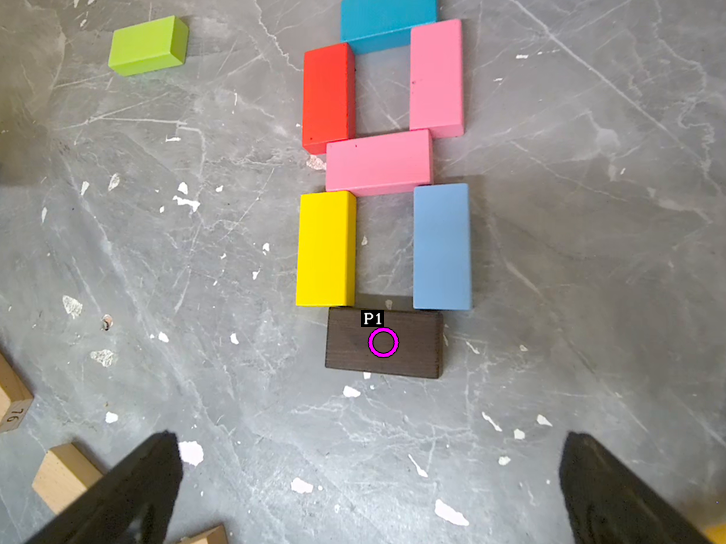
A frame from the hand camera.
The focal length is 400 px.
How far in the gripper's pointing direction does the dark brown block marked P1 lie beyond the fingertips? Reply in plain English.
9 centimetres in the pointing direction.
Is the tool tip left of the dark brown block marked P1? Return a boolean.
true
